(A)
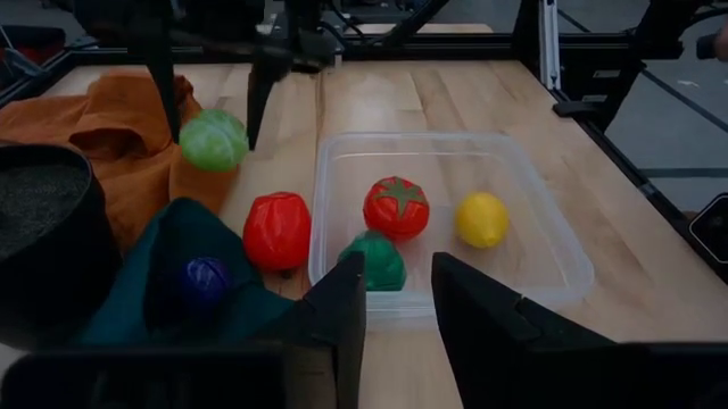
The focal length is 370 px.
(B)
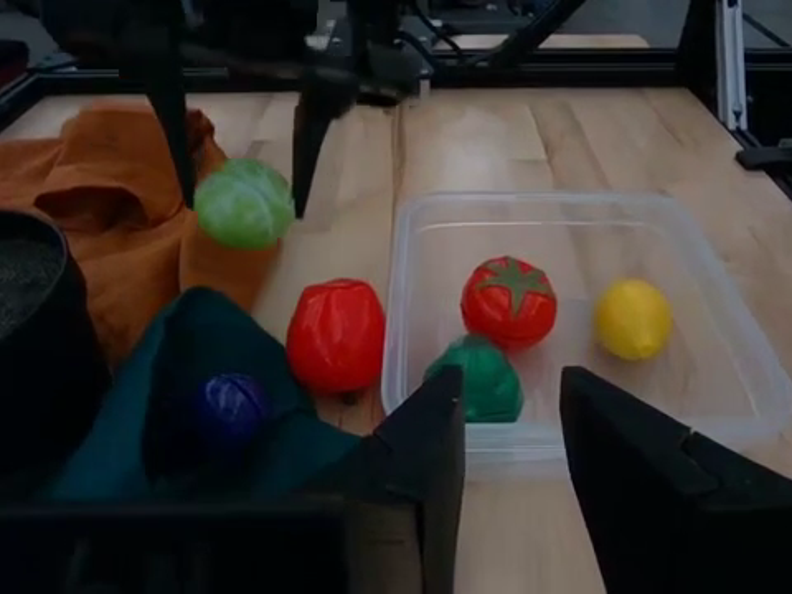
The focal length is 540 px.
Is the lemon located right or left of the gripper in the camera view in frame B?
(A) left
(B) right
B
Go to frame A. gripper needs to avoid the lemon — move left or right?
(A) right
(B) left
B
